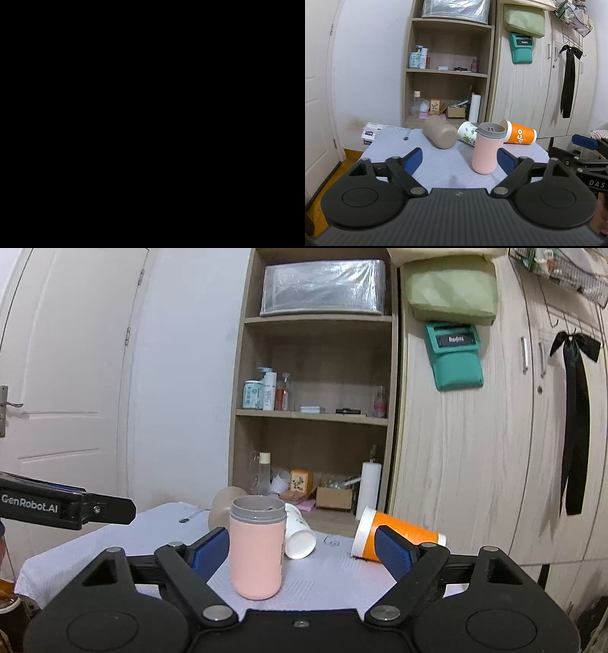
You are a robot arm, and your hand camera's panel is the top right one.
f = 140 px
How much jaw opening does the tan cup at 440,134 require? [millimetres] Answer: Approx. 72 millimetres
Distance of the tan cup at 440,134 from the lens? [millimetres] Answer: Approx. 382 millimetres
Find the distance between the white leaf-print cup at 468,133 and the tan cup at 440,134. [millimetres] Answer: Approx. 92 millimetres
